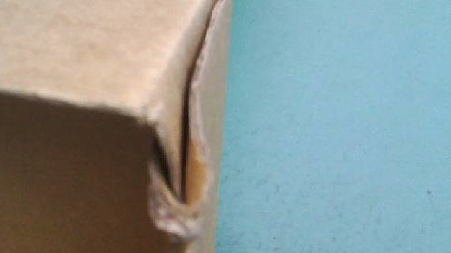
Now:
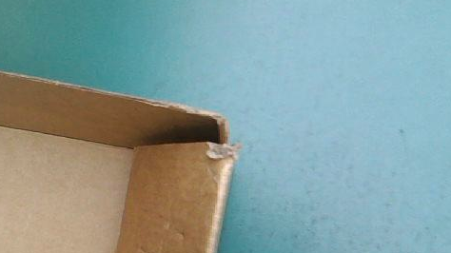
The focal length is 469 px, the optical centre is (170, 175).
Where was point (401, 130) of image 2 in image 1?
[429, 191]
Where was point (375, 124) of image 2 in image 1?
[403, 182]
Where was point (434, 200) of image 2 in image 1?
out of view
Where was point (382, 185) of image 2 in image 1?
[412, 242]
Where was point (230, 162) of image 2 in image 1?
moved
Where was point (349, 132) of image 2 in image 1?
[378, 186]
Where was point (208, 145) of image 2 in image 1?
moved
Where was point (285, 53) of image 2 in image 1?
[317, 110]
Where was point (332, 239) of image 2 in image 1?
out of view
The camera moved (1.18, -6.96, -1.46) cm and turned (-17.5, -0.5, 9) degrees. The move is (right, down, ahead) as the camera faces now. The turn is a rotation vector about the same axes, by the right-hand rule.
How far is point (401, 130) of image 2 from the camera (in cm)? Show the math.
Match in image 1: (429, 191)
Lens distortion: small
Corrected for the turn = (429, 191) rotated by (17.5, 0.5, -9) degrees = (435, 0)
Disparity in y = 0 - 130 = -130 px
Pixels from centre = 0 - 175 = -175 px
Depth = (focal length * move down - pixels from centre * move ahead) / disparity = (469 * (-6.96) - (-175) * (-1.46)) / (-130) = (-3264.24 - 255.5) / (-130) = -3519.74 / (-130) = 27.1 cm
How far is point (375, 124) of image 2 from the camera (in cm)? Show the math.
Match in image 1: (403, 182)
Lens distortion: small
Corrected for the turn = (403, 182) rotated by (17.5, 0.5, -9) degrees = (408, -5)
Disparity in y = -5 - 124 = -129 px
Pixels from centre = -5 - 175 = -180 px
Depth = (focal length * move down - pixels from centre * move ahead) / disparity = (469 * (-6.96) - (-180) * (-1.46)) / (-129) = (-3264.24 - 262.8) / (-129) = -3527.04 / (-129) = 27.3 cm
